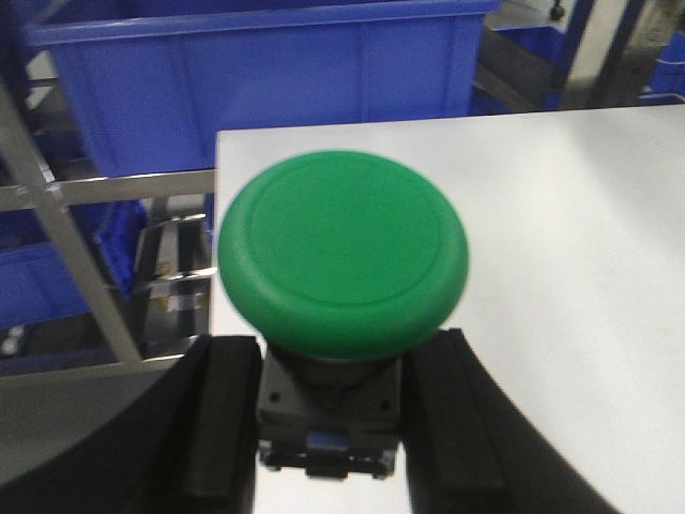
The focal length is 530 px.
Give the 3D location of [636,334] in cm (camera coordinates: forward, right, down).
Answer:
(39.2, 22.7, 7.4)

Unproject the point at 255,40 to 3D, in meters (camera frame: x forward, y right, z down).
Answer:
(0.531, -0.075, -0.196)

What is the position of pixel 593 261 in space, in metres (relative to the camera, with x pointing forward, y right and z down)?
(0.443, 0.220, 0.022)

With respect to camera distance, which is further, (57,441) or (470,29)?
(57,441)

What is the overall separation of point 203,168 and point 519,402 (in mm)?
426

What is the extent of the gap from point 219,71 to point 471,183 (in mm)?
281

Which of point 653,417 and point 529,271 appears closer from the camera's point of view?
point 653,417

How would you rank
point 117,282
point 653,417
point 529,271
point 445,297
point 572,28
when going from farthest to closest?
point 117,282, point 572,28, point 529,271, point 653,417, point 445,297

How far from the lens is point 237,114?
0.582 meters

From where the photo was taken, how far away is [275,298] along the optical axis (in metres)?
0.071

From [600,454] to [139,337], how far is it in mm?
751

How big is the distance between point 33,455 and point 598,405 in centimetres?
107.7

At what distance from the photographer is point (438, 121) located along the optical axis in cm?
59.5

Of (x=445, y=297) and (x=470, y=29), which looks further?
(x=470, y=29)

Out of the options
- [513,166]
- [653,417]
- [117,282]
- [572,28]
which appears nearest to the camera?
[653,417]

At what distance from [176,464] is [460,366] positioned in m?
0.052

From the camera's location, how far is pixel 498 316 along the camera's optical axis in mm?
405

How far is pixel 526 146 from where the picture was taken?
560 millimetres

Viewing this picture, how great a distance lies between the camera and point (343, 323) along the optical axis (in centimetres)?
6.9

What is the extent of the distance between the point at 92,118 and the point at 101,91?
3.4cm

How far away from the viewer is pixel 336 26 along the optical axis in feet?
1.758

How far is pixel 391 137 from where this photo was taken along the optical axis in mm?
572

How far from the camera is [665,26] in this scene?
2.010 feet
